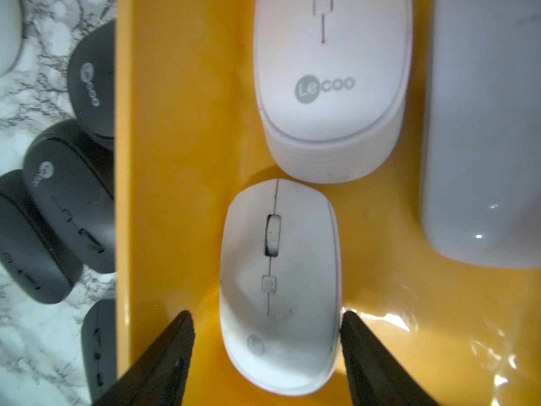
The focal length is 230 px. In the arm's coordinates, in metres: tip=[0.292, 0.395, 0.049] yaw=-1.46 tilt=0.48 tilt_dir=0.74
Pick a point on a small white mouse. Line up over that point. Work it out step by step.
Small white mouse: pixel (280, 282)
Spot straight below the gripper: (270, 328)
Error right in the image: about 0.005 m
Error up in the image: about 0.021 m
Image right, in the arm's axes = (cos(yaw), sin(yaw)) = (cos(-1.46), sin(-1.46)) = (0.111, -0.994)
Image up, in the arm's axes = (-sin(yaw), cos(yaw)) = (0.994, 0.111)
Move = error right * image right + error up * image up = 0.005 * (0.111, -0.994) + 0.021 * (0.994, 0.111) = (0.021, -0.003) m
Goal = tip + move = (0.292, 0.395) + (0.021, -0.003) = (0.313, 0.392) m
Length of the move = sqrt(0.021^2 + (-0.003)^2) = 0.021 m
Lined up already (within 0.02 m)? 0.021 >= 0.02, so no
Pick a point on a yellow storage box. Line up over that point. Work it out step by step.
Yellow storage box: pixel (169, 175)
Spot straight below the gripper: (270, 328)
Error right in the image: about -0.033 m
Error up in the image: about 0.059 m
Image right, in the arm's axes = (cos(yaw), sin(yaw)) = (cos(-1.46), sin(-1.46)) = (0.111, -0.994)
Image up, in the arm's axes = (-sin(yaw), cos(yaw)) = (0.994, 0.111)
Move = error right * image right + error up * image up = -0.033 * (0.111, -0.994) + 0.059 * (0.994, 0.111) = (0.055, 0.039) m
Goal = tip + move = (0.292, 0.395) + (0.055, 0.039) = (0.347, 0.434) m
Length of the move = sqrt(0.055^2 + 0.039^2) = 0.067 m
Lined up already (within 0.02 m)? 0.067 >= 0.02, so no
